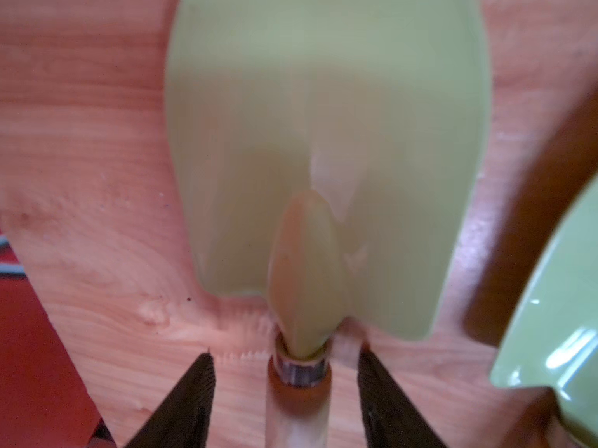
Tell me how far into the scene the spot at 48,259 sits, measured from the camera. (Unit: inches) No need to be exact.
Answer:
4 inches.
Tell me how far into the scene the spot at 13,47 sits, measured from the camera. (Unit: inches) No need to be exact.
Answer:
3 inches.
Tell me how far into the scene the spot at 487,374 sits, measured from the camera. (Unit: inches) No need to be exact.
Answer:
3 inches.
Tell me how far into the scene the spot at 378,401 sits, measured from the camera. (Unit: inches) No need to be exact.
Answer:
3 inches.
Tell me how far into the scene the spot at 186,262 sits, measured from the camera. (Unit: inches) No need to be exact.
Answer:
4 inches.
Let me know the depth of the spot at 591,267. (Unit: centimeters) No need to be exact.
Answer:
7 centimeters.
